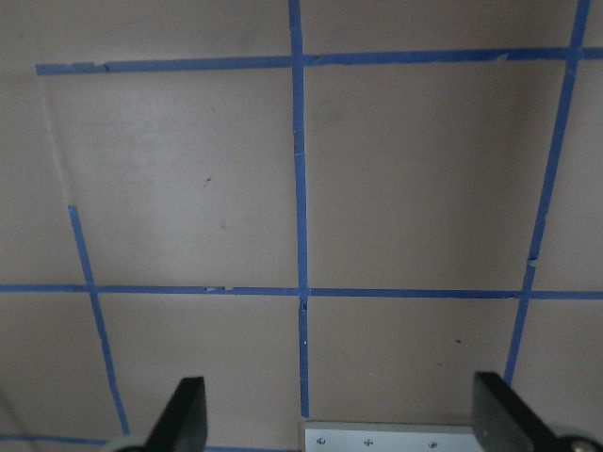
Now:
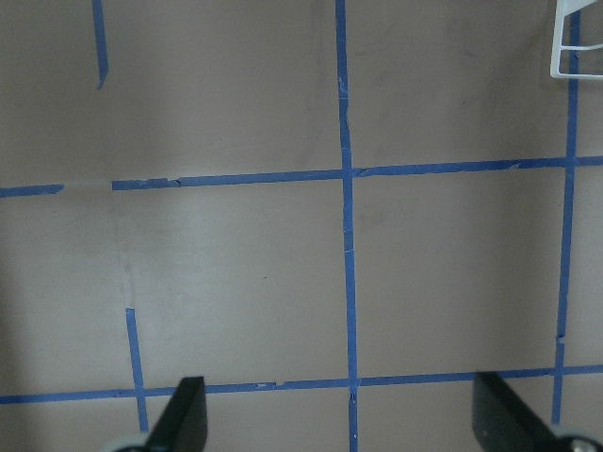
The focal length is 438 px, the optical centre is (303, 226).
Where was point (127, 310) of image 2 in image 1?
[69, 207]
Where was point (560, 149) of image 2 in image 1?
[563, 36]
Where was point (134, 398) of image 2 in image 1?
[86, 293]
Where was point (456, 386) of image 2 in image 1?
[410, 302]
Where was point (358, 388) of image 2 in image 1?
[308, 297]
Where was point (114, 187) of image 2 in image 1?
[38, 72]
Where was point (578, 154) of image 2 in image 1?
[585, 44]
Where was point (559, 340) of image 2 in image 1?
[530, 263]
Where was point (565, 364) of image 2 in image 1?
[534, 288]
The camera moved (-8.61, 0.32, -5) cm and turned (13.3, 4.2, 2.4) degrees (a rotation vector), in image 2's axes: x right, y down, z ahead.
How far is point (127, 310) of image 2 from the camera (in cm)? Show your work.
Match in image 1: (69, 207)
Lens distortion: small
Without the rotation = (69, 207) rotated by (-13.3, -4.2, -2.4) degrees = (22, 322)
Shift in x = 22 − 127 = -105 px
Pixels from centre = 22 − 303 = -281 px
Depth = (focal length × move right − pixels from centre × move ahead) / shift = (438 × (-8.61) − (-281) × (-5)) / (-105) = (-3771.18 − 1405) / (-105) = -5176.18 / (-105) = 49.3 cm
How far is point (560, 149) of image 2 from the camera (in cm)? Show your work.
Match in image 1: (563, 36)
Lens distortion: small
Without the rotation = (563, 36) rotated by (-13.3, -4.2, -2.4) degrees = (500, 144)
Shift in x = 500 − 560 = -60 px
Pixels from centre = 500 − 303 = 197 px
Depth = (focal length × move right − pixels from centre × move ahead) / shift = (438 × (-8.61) − 197 × (-5)) / (-60) = (-3771.18 − (-985)) / (-60) = -2786.18 / (-60) = 46.4 cm
